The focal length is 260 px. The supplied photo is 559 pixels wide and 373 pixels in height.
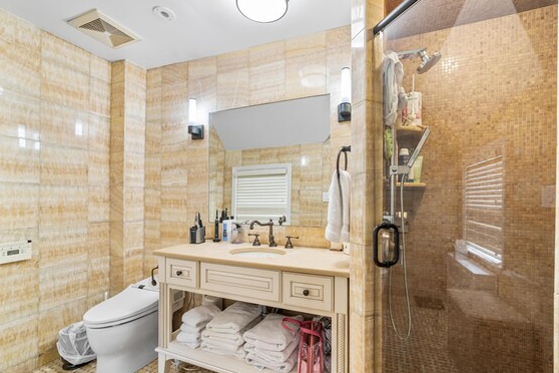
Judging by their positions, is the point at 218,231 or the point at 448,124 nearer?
the point at 448,124

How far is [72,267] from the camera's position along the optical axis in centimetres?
210

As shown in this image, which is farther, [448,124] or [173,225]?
[173,225]

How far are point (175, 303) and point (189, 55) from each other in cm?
202

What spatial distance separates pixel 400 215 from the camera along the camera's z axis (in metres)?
1.29

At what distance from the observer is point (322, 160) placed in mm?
1851

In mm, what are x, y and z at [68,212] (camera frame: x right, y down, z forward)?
(-1630, 204, 2094)

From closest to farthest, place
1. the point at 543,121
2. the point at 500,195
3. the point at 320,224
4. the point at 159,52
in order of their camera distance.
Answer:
the point at 543,121 < the point at 500,195 < the point at 320,224 < the point at 159,52

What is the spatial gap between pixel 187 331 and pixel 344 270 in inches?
45.7

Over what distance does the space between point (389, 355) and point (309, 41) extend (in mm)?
2007

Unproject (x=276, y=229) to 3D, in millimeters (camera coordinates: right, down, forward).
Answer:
(-13, 328, 1975)

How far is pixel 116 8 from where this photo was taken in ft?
5.73

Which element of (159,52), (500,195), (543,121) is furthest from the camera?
(159,52)

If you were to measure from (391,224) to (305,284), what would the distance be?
0.53 meters

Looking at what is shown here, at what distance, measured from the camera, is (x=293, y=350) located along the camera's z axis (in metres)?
1.48

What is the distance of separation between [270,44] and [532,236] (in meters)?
2.01

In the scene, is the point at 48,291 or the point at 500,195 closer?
the point at 500,195

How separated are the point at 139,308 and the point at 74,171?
120 cm

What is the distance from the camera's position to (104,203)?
234cm

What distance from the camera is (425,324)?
1370 millimetres

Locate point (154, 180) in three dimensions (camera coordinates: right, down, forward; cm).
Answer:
(-113, -4, 244)

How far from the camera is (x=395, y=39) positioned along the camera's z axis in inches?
47.7

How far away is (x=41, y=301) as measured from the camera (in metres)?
1.91
